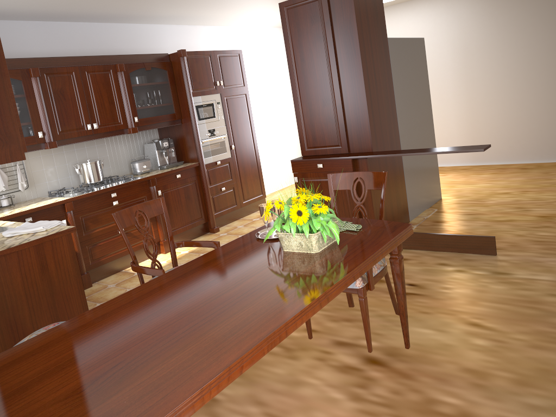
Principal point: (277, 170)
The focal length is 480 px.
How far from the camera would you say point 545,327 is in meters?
2.48

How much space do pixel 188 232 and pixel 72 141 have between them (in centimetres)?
155

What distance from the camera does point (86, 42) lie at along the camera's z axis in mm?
4952

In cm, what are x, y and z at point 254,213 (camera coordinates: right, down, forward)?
(-30, 54, 605)

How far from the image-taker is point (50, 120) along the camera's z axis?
416cm

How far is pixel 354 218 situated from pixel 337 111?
204 centimetres

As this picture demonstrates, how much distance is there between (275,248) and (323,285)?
0.50 metres

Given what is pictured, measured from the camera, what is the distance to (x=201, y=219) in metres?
5.35

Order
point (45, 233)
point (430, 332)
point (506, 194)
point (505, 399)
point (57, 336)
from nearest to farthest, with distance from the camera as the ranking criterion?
point (57, 336), point (505, 399), point (430, 332), point (45, 233), point (506, 194)

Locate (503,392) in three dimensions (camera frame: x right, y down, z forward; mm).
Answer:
(962, 950, 2047)

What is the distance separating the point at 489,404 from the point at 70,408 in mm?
1679

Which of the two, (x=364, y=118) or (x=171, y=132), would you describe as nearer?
(x=364, y=118)

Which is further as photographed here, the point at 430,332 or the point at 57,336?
the point at 430,332

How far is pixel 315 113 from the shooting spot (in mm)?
4316

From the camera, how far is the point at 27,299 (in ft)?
8.66

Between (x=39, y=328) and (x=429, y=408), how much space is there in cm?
208

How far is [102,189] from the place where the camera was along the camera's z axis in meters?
4.35

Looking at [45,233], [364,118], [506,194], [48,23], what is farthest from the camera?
[506,194]

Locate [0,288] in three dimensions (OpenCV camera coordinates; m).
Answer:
(-1.46, 0.62, 2.53)

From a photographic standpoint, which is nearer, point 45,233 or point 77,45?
point 45,233

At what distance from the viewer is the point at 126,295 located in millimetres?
1751

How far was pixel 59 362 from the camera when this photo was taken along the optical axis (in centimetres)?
132

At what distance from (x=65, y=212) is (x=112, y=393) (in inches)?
130
